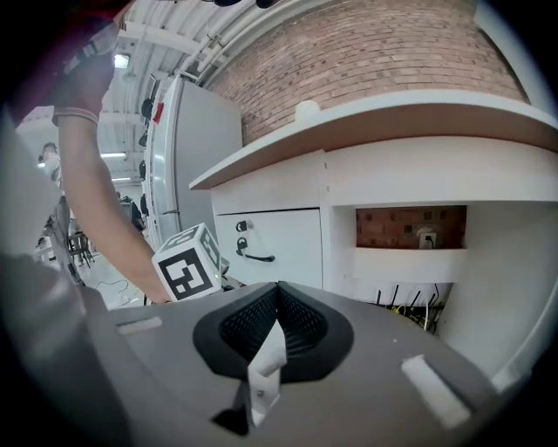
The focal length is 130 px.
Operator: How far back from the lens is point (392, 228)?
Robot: 53.0 centimeters
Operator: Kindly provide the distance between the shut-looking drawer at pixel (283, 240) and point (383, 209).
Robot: 59.2 centimeters
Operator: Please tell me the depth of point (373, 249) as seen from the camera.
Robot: 49.4 centimeters
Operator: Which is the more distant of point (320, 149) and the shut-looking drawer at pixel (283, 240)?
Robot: the shut-looking drawer at pixel (283, 240)
